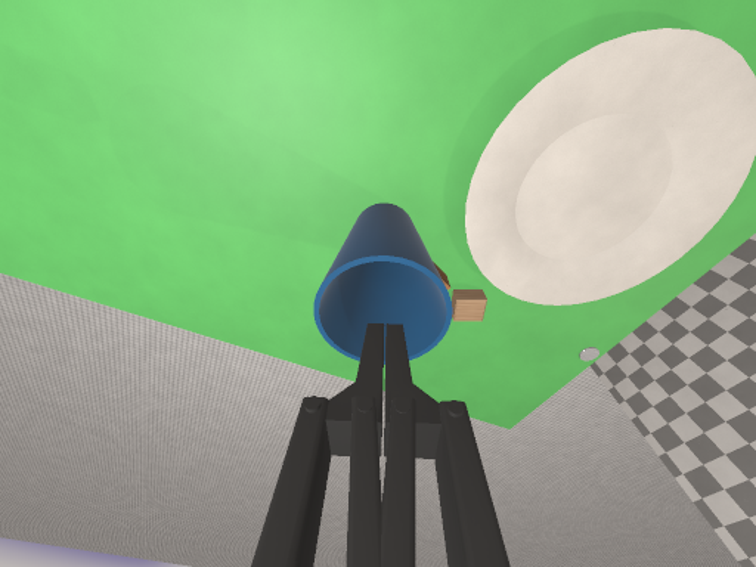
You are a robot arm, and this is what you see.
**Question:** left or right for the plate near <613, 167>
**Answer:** Right

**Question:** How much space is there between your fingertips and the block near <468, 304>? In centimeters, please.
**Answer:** 16.5cm

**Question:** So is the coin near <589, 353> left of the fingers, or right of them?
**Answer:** Right

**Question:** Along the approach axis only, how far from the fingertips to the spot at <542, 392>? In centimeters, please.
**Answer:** 14.9cm

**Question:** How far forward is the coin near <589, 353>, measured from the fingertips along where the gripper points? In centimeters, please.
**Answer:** 14.6cm

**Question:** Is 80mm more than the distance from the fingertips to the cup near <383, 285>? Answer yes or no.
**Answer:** No

